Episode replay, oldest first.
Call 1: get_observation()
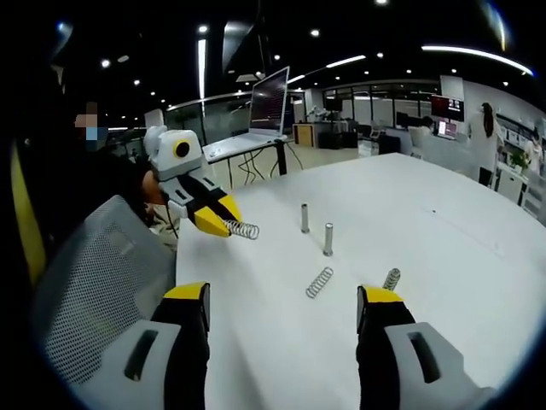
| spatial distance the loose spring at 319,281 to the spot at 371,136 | 5473 mm |
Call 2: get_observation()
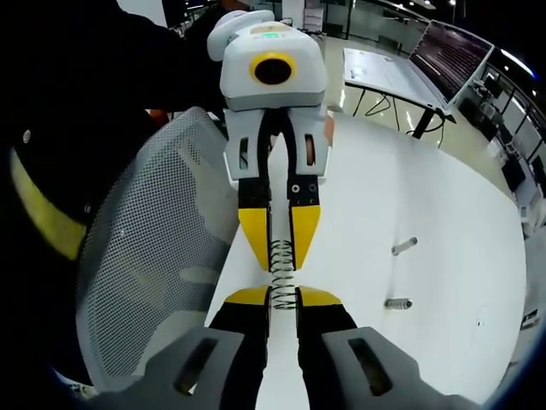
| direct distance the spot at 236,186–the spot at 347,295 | 216 mm |
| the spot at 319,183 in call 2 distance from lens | 137 mm |
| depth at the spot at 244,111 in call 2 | 131 mm |
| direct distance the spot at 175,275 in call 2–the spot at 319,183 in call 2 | 231 mm |
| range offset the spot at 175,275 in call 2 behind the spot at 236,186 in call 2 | 86 mm |
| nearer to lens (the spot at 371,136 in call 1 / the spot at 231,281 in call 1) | the spot at 231,281 in call 1 |
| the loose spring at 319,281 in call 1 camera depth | 242 mm |
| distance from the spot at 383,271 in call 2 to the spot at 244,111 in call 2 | 284 mm |
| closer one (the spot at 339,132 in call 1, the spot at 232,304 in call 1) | the spot at 232,304 in call 1 |
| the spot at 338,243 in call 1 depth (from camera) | 311 mm |
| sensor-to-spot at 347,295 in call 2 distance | 229 mm |
